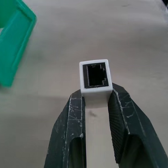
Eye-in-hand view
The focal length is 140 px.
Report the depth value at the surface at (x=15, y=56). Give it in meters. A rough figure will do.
It's about 0.16 m away.
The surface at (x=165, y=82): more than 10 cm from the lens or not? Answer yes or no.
yes
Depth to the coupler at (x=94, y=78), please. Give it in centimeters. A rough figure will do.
The camera is 9 cm from the coupler at (x=94, y=78).
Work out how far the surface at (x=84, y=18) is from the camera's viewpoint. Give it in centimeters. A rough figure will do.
Its depth is about 27 cm.
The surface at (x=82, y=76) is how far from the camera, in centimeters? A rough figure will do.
9 cm, roughly.
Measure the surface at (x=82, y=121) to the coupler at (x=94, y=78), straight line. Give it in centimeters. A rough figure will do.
Around 4 cm, point to point.
